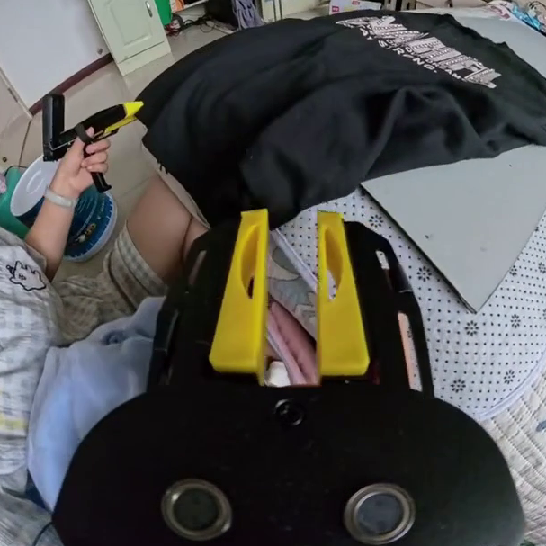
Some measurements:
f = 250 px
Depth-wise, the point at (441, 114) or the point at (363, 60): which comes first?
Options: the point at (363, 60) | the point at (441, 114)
the point at (441, 114)
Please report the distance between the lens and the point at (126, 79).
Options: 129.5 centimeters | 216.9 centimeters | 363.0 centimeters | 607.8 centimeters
129.5 centimeters
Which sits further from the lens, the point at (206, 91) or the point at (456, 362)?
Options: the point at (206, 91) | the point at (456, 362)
the point at (206, 91)
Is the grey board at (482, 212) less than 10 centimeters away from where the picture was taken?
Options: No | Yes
No
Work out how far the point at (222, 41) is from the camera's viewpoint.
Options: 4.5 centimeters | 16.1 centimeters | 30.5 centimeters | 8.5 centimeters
30.5 centimeters
